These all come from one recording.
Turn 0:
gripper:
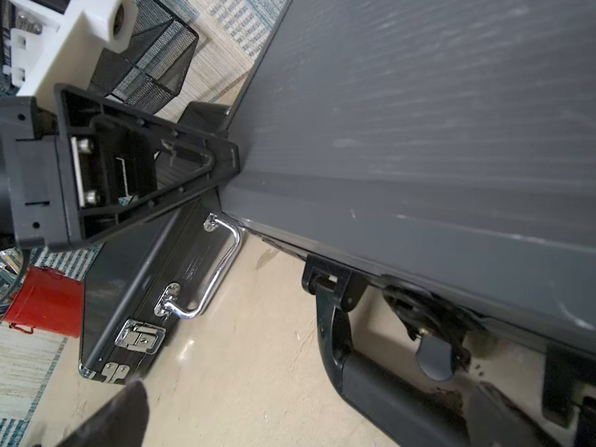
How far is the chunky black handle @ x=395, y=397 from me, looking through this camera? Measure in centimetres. approximately 15.4 cm
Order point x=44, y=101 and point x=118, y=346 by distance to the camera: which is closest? point x=44, y=101
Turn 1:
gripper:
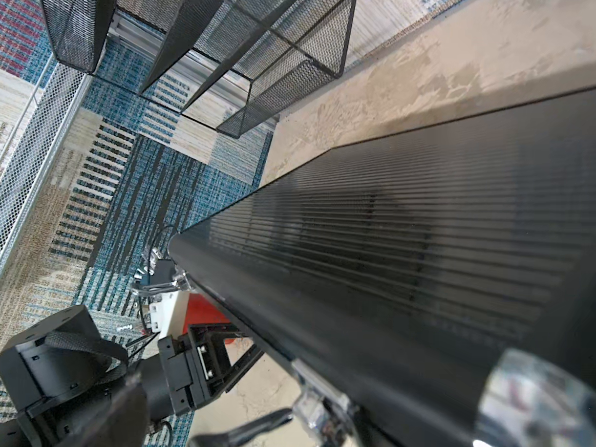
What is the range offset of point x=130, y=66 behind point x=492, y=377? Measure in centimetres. approximately 58.4 cm
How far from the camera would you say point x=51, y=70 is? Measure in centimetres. approximately 59.5 cm
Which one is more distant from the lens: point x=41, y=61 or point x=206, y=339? point x=41, y=61
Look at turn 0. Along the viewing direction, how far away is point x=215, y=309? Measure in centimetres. approximately 33.6 cm
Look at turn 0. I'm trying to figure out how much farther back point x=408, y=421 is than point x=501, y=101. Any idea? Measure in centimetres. approximately 5.8 cm
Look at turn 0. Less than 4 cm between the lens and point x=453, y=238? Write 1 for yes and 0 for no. 0
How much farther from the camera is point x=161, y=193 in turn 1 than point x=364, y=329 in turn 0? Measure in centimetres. 47.8 cm
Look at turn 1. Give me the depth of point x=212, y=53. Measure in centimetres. approximately 61.3 cm
